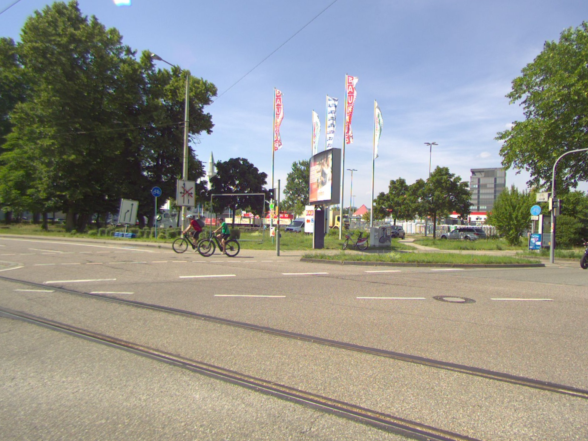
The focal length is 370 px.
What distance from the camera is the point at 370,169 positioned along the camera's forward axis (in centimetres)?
3241

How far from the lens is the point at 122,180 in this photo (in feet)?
131

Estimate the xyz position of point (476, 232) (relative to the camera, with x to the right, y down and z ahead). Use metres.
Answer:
(18.29, 1.13, 36.24)

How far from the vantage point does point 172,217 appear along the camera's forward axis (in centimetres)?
5599

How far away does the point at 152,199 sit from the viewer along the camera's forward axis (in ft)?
135

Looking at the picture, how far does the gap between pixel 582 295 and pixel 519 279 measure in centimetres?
254

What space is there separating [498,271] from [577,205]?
88.6ft

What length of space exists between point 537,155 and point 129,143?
34942 millimetres

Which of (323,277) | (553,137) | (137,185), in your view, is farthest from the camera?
(137,185)

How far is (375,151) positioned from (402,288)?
24.2 metres

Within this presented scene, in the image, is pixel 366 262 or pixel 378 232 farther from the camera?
pixel 378 232

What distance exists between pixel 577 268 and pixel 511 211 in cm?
1572

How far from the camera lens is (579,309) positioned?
6651 millimetres

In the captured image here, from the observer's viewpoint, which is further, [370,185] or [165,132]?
[165,132]

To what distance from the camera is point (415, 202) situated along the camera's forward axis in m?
35.7

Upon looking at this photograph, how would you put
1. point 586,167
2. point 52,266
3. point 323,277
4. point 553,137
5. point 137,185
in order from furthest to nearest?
point 137,185, point 586,167, point 553,137, point 52,266, point 323,277

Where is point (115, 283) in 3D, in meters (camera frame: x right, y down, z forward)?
(-4.11, 1.41, 8.82)

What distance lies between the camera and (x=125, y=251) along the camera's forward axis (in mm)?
16805

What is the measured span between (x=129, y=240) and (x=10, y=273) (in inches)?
487

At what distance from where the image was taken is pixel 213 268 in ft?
38.1

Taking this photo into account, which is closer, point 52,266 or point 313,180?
point 52,266

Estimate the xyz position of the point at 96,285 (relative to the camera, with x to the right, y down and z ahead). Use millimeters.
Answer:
(-4299, 1367, 8363)

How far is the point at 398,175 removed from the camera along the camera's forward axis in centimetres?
5086
